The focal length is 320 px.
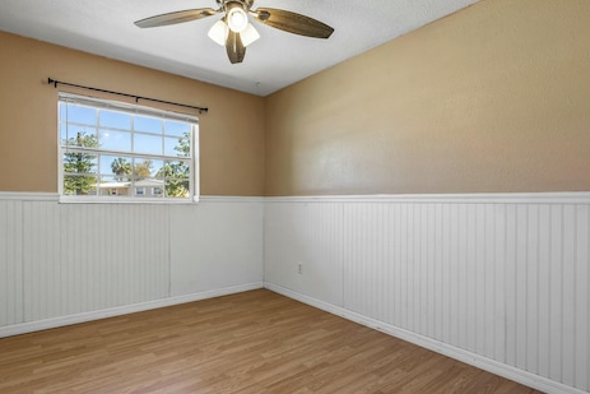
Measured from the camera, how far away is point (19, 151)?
2380mm

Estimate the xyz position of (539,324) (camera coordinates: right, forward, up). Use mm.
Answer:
(1456, 2137, -782)

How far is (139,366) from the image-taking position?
1968 mm

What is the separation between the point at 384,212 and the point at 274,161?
1.65m

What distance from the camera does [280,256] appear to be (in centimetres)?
388

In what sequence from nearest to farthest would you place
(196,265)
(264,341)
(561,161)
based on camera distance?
(561,161), (264,341), (196,265)

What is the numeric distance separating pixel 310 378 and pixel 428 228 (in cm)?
143

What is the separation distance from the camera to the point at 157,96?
3.20 meters

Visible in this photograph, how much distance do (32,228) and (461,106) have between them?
3.54 meters

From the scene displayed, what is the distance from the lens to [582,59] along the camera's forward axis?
2055mm

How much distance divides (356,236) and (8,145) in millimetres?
3140

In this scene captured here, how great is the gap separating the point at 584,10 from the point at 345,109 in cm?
164

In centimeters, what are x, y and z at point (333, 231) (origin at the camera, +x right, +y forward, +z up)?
(36, 332, -36)

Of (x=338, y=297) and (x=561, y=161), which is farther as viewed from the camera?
(x=338, y=297)

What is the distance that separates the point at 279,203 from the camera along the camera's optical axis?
394 cm

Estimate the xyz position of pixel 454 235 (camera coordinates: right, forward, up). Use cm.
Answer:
(113, 250, -29)

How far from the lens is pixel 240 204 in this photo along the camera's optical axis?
3.90 metres

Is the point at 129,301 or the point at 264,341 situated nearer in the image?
the point at 264,341

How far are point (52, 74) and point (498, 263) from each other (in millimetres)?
3795

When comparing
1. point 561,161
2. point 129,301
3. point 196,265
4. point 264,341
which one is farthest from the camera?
point 196,265

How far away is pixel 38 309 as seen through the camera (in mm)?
2404

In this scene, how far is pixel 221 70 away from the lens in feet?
10.9

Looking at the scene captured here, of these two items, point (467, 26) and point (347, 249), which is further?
point (347, 249)
